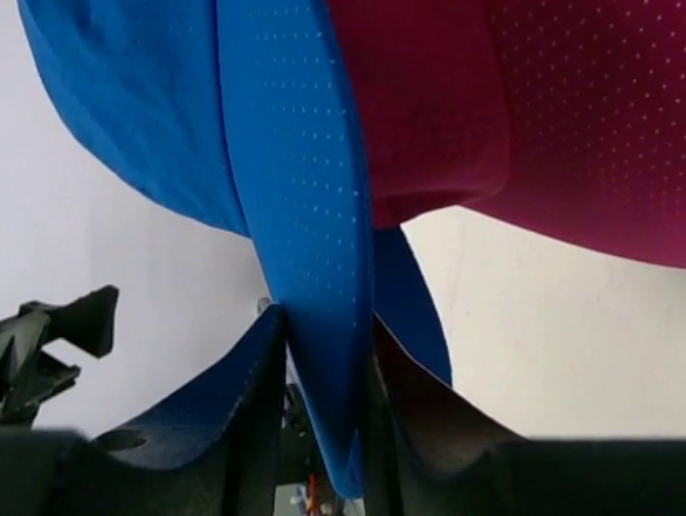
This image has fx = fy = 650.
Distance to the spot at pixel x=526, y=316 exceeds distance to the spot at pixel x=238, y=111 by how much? 263 mm.
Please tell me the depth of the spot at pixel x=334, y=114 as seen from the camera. 110 mm.
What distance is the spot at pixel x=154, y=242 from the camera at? 910 mm.
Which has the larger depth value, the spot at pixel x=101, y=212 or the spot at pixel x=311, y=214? The spot at pixel x=101, y=212.
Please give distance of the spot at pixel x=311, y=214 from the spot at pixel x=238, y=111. 31 mm.
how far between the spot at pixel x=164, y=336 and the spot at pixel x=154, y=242 154 mm.
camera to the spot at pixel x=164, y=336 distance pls 974 mm.
